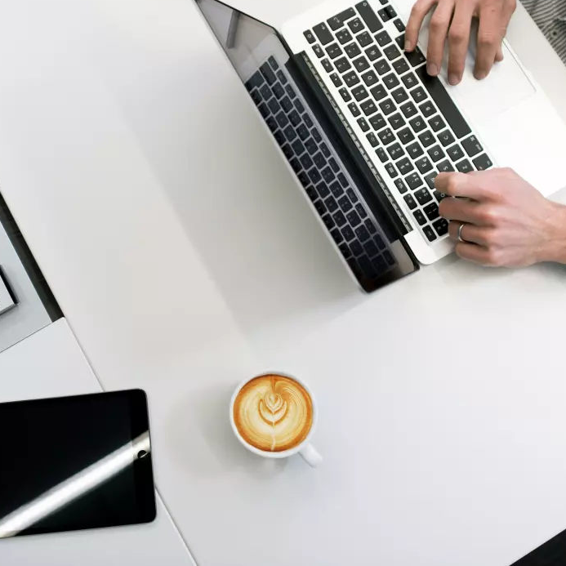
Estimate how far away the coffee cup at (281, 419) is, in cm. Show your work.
Endpoints: (276, 373), (276, 458)
Physical size ≈ 9.1 cm
Size in the image = 458 − 373 = 85 px
Focal length ≈ 670 px
Distance from the camera = focal length × physical size ÷ size in the image = 670 × 9.1 ÷ 85 = 71.7 cm
